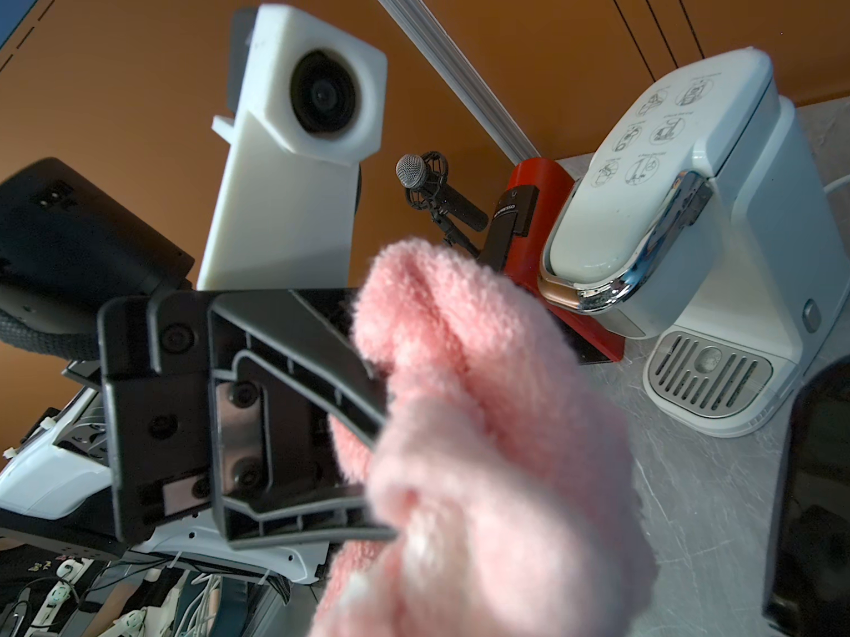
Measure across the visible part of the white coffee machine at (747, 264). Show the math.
Real span ~ 25.6 cm
Opposite edges: (611, 132), (824, 338)
Span in pixels = sqrt((824 - 611)**2 + (338 - 132)**2) = 296 px
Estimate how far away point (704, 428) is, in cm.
35.6
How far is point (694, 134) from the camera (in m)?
0.234
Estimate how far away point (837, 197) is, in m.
0.381
